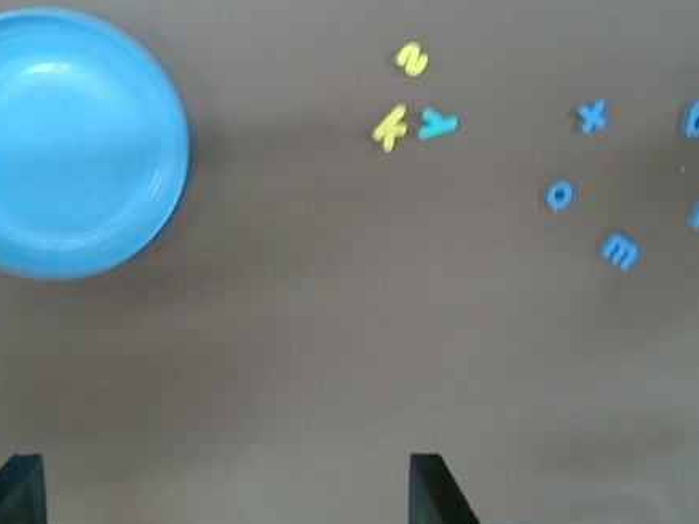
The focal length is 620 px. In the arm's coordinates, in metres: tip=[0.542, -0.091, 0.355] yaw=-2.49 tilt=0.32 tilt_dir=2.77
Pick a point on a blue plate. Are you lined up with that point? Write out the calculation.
Blue plate: at (45, 131)
Where the gripper would land: (179, 164)
Offset right in the image ≈ -0.099 m
Offset up in the image ≈ 0.027 m
Image right, in the arm's axes = (cos(yaw), sin(yaw)) = (cos(-2.49), sin(-2.49)) = (-0.795, -0.606)
Image up, in the arm's axes = (-sin(yaw), cos(yaw)) = (0.606, -0.795)
Move = offset right * image right + offset up * image up = -0.099 * (-0.795, -0.606) + 0.027 * (0.606, -0.795) = (0.095, 0.039) m
New position = tip + move = (0.542, -0.091) + (0.095, 0.039) = (0.637, -0.052) m
Distance to move = sqrt(0.095^2 + 0.039^2) = 0.103 m
Lined up (within 0.02 m)? 0.103 >= 0.02, so no
